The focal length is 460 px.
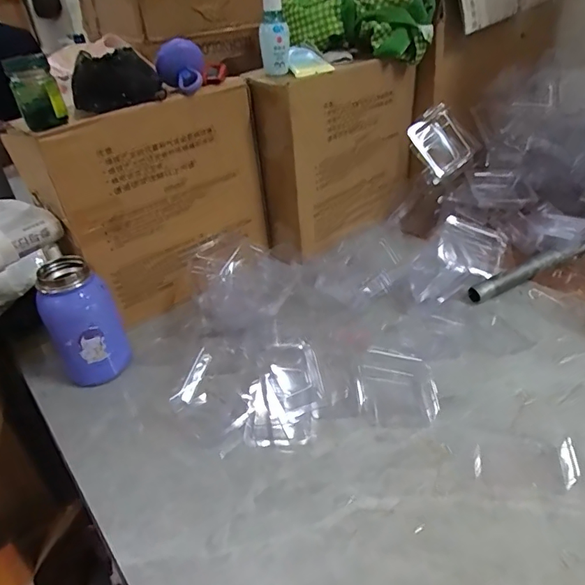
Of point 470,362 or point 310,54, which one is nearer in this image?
point 470,362

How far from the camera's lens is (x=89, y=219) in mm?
549

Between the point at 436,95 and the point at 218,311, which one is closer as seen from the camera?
the point at 218,311

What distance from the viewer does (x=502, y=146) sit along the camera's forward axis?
28.96 inches

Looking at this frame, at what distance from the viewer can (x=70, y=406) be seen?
1.728 ft

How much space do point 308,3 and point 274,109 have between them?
8.75 inches

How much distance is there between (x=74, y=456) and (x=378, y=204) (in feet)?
1.961

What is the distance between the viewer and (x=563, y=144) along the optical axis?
2.402ft

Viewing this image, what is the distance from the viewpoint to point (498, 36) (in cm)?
77.4

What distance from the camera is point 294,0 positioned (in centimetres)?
70.4

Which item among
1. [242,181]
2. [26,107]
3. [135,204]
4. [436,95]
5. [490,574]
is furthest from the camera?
[436,95]

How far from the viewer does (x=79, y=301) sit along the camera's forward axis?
1.620 feet

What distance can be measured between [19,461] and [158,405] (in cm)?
32.3

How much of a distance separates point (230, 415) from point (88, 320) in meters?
0.187

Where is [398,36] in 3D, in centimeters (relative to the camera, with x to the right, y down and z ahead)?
(15.4, -37.1, 67.0)

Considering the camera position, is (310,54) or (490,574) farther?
(310,54)

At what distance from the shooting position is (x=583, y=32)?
2.761 feet

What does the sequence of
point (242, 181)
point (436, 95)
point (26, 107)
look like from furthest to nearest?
1. point (436, 95)
2. point (242, 181)
3. point (26, 107)

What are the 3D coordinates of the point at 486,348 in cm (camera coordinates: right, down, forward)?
(23.2, 6.7, 55.3)

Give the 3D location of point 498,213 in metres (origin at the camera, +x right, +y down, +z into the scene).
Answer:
(0.323, -0.123, 0.725)

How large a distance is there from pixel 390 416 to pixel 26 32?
2452 mm

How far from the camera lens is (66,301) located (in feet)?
1.598

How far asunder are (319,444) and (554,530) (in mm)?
208
